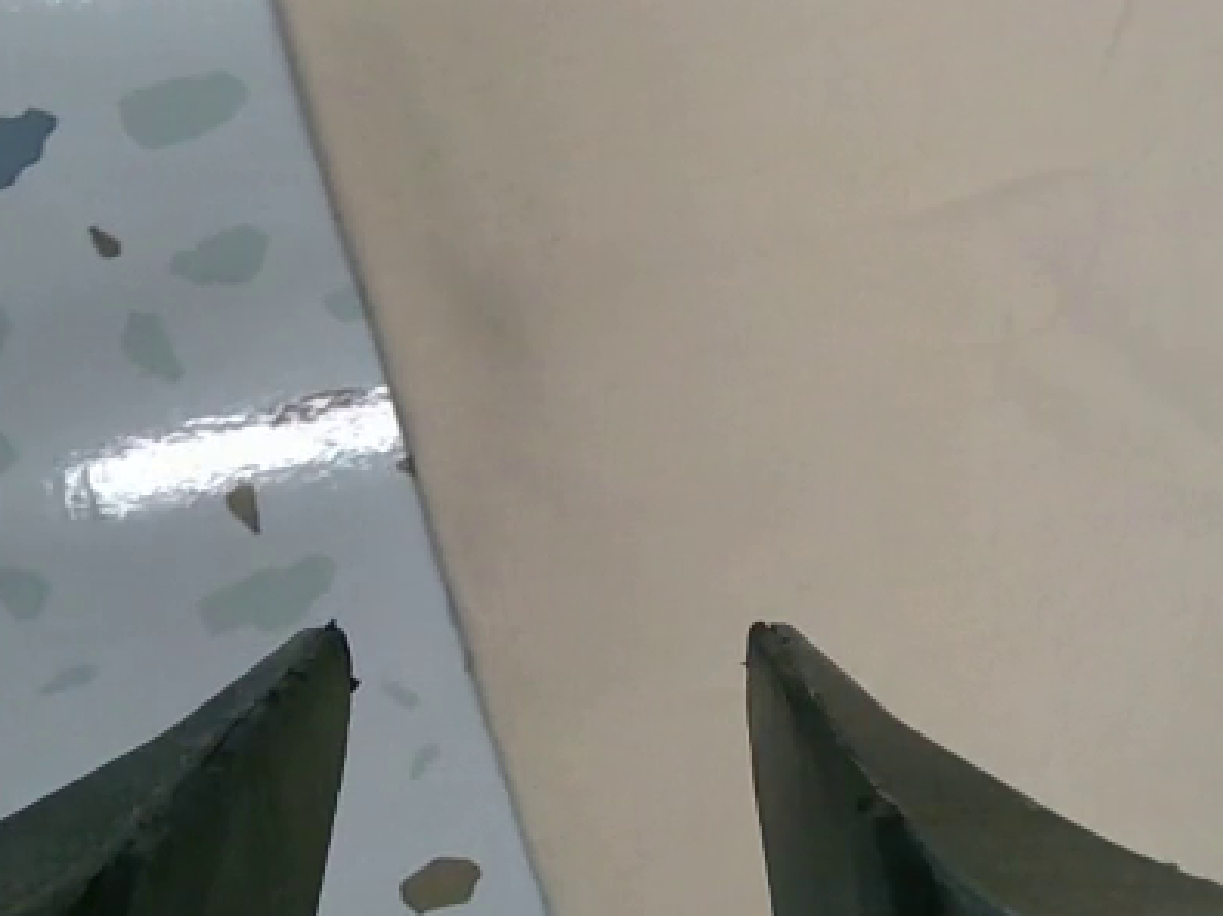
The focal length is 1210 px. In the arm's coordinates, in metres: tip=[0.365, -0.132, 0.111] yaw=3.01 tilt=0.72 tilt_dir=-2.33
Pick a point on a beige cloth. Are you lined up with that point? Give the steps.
Beige cloth: pixel (958, 177)
Going straight down, the gripper lands at: (330, 444)
Error right in the image ≈ 0.152 m
Error up in the image ≈ 0.047 m
Image right, in the arm's axes = (cos(yaw), sin(yaw)) = (cos(3.01), sin(3.01)) = (-0.991, 0.131)
Image up, in the arm's axes = (-sin(yaw), cos(yaw)) = (-0.131, -0.991)
Move = error right × image right + error up × image up = 0.152 × (-0.991, 0.131) + 0.047 × (-0.131, -0.991) = (-0.157, -0.027) m
New position = tip + move = (0.365, -0.132) + (-0.157, -0.027) = (0.208, -0.159) m
Distance to move = √((-0.157)² + (-0.027)²) = 0.159 m
Lined up (within 0.02 m)? 0.159 ≥ 0.02, so no
